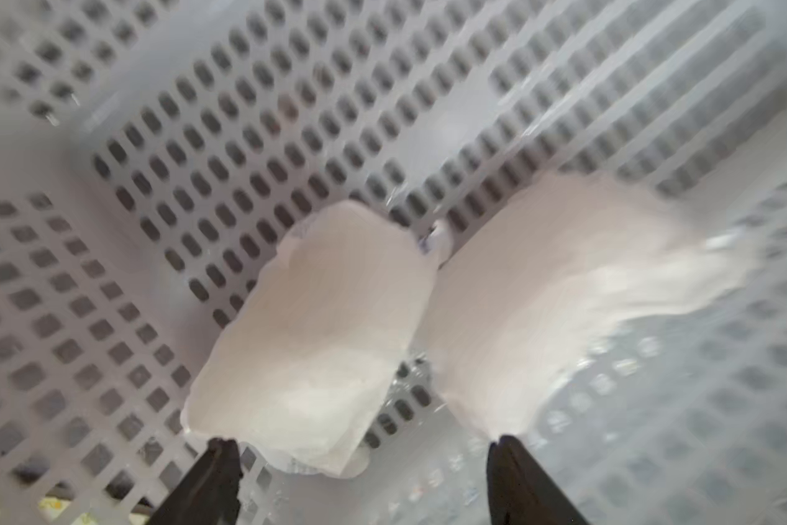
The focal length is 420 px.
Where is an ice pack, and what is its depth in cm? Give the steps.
Pixel: (314, 328)
Opposite edges: (243, 304), (400, 365)
Span in pixels = √((400 − 243)² + (365 − 304)²) = 168 px
Actual span ≈ 5.9 cm
Depth = focal length × actual span ÷ span in pixels = 420 × 5.9 ÷ 168 = 14.8 cm
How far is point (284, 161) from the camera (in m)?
0.180
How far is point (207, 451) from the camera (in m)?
0.087
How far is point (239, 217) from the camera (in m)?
0.181
